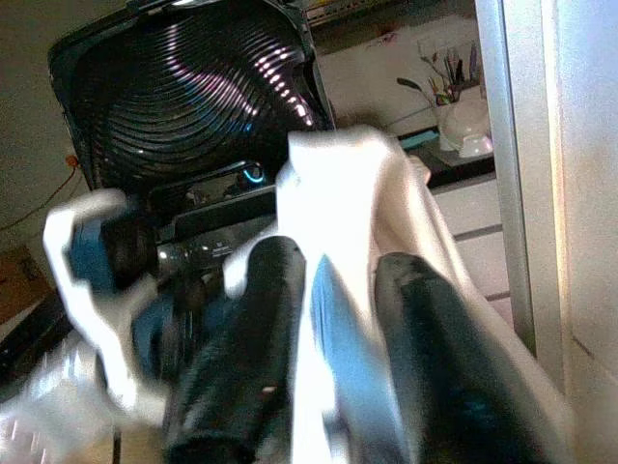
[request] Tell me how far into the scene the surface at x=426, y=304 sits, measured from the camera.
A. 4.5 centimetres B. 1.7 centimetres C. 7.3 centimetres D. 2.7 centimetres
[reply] C. 7.3 centimetres
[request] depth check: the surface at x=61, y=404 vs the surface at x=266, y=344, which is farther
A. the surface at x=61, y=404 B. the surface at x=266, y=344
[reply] A. the surface at x=61, y=404
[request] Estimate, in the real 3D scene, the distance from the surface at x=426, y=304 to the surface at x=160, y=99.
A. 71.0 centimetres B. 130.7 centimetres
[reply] A. 71.0 centimetres
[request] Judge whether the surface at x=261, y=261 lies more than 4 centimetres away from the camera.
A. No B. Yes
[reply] B. Yes
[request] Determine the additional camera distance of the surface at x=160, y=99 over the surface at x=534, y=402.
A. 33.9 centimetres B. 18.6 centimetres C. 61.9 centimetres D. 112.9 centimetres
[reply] C. 61.9 centimetres
